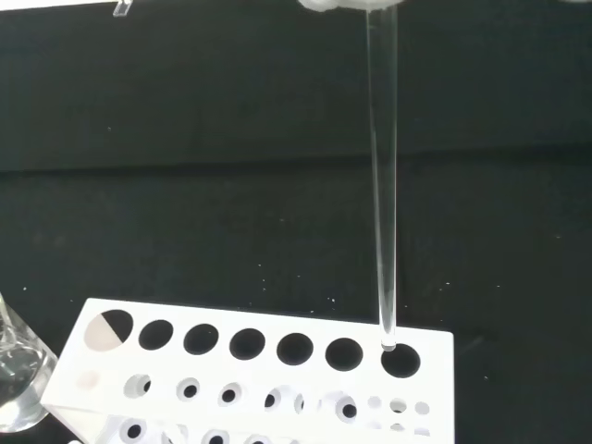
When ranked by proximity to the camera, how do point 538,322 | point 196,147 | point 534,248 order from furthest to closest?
point 196,147 → point 534,248 → point 538,322

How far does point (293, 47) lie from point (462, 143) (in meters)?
0.250

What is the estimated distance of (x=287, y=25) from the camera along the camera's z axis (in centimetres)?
71.5

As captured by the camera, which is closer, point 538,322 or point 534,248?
point 538,322

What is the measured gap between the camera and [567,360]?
1.328 ft

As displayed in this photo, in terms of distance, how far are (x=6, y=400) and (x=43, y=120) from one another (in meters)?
0.351

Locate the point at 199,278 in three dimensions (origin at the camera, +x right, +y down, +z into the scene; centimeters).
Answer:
(-8.4, 4.8, 47.8)

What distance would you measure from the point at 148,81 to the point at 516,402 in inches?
20.19

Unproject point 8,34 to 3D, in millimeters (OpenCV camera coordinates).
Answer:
(-385, -251, 758)

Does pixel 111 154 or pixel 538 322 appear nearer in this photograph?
pixel 538 322

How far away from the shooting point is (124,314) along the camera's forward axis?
1.209 ft

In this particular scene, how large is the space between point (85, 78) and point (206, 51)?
0.147 metres

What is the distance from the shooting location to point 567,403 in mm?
385

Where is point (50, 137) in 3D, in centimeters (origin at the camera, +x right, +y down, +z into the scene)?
(-26.7, -9.2, 61.3)

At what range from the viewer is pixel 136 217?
1.734ft

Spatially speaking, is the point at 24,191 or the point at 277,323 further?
the point at 24,191

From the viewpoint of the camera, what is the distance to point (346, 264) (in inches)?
18.69

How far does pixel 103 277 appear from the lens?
1.600 ft

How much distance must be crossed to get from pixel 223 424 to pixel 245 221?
235mm

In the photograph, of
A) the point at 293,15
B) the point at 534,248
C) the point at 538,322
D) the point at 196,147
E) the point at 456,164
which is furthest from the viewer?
the point at 293,15

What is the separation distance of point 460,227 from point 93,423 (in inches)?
12.73

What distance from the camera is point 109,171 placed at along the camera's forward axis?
571 millimetres

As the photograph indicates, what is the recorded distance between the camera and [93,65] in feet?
2.278
